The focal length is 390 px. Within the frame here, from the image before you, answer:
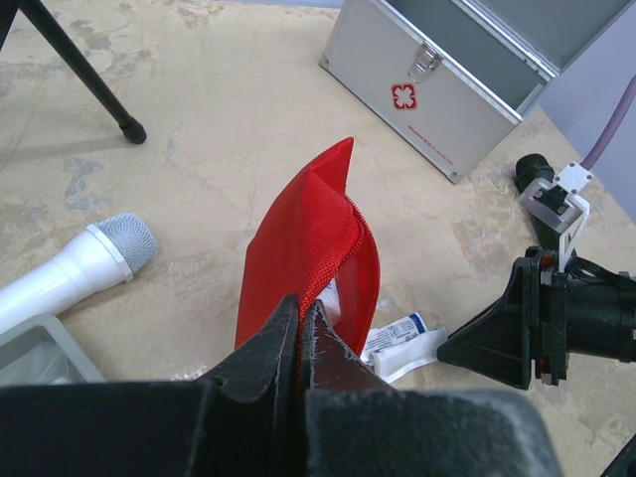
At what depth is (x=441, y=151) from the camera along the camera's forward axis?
495 mm

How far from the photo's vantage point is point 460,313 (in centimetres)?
41.3

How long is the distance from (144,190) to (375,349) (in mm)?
255

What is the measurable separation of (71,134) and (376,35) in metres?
0.345

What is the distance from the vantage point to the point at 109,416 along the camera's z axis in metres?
0.032

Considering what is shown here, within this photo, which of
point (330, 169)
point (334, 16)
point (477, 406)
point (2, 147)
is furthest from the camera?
point (334, 16)

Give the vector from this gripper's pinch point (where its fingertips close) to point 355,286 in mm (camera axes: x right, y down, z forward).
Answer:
(25, 0, 61)

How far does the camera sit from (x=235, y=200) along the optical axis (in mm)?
378

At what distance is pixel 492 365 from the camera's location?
31.7 centimetres

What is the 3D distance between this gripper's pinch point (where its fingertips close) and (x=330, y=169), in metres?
0.070

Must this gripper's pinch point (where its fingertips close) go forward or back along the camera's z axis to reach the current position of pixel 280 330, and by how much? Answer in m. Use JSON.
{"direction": "back", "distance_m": 0.041}

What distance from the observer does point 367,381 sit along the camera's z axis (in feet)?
0.246

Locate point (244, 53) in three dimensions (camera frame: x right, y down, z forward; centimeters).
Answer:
(-10.0, -23.8, 48.7)

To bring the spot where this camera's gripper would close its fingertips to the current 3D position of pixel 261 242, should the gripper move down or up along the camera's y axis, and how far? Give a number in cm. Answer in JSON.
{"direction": "up", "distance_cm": 2.4}

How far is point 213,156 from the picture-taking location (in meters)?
0.393

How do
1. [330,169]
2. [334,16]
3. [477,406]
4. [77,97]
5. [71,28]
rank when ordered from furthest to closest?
1. [334,16]
2. [71,28]
3. [77,97]
4. [330,169]
5. [477,406]

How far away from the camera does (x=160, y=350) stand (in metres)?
0.292

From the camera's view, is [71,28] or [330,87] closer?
[71,28]

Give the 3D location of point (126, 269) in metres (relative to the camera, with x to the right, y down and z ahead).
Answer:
(-0.143, 0.020, 0.278)

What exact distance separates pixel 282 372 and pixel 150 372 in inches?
9.58

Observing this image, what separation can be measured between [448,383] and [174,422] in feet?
1.247

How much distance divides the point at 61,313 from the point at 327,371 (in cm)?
27.7

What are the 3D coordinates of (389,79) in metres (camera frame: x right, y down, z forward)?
(0.081, -0.203, 0.480)

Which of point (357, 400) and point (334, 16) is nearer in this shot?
point (357, 400)

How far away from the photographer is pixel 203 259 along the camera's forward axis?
13.30 inches

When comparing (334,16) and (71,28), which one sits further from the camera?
(334,16)

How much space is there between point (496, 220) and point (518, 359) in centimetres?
25.3
